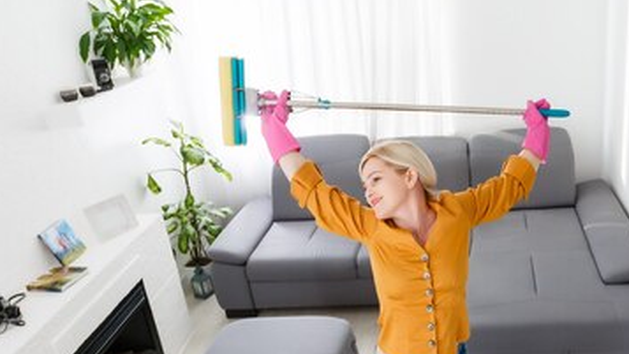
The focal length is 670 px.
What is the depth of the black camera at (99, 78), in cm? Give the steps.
Endpoints: (96, 57), (96, 94)
Real size: about 18.1 cm
Size in the image = 94 - 57 = 37 px
Depth = focal length * real size / size in the image = 670 * 18.1 / 37 = 327.8 cm
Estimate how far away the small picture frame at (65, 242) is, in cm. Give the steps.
Endpoints: (49, 225), (76, 261)
Real size: about 20.2 cm
Size in the image = sqrt((76 - 49)^2 + (261 - 225)^2) = 45 px
Depth = focal length * real size / size in the image = 670 * 20.2 / 45 = 300.8 cm
